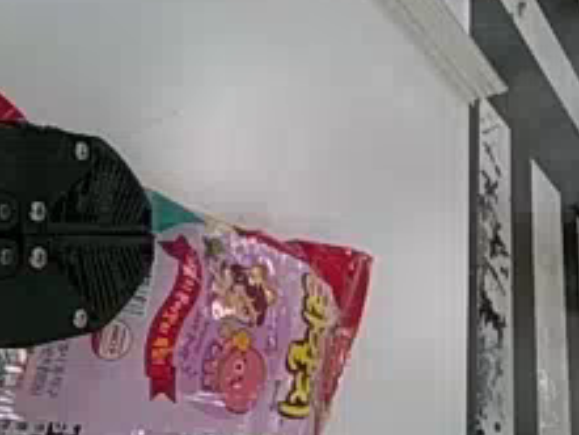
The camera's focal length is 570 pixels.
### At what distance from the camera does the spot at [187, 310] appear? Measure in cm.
23

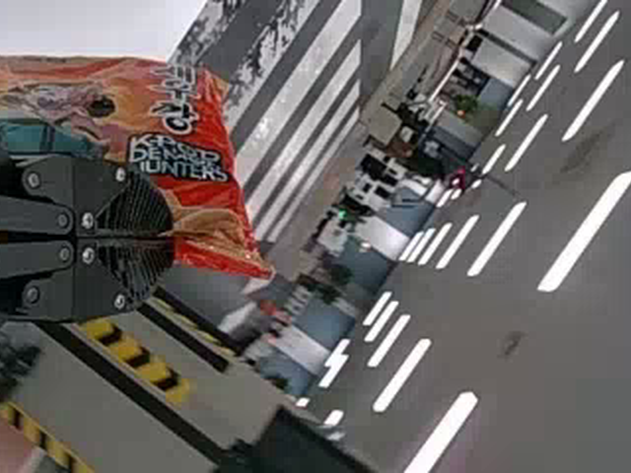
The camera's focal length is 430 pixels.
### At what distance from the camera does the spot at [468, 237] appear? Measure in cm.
790

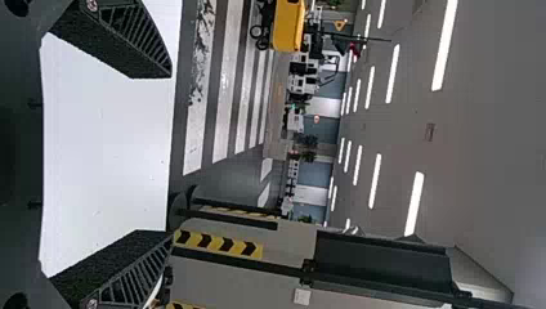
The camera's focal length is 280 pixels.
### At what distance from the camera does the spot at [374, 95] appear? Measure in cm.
766

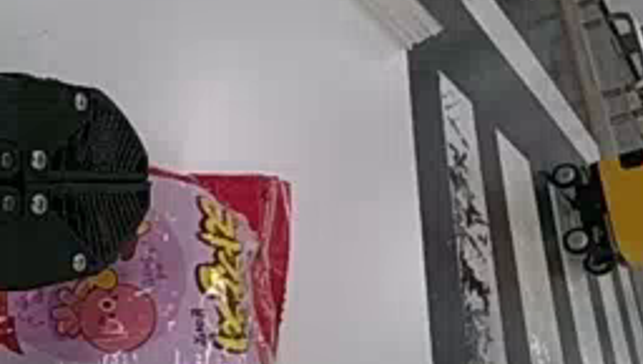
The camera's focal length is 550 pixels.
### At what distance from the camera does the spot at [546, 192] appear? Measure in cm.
389

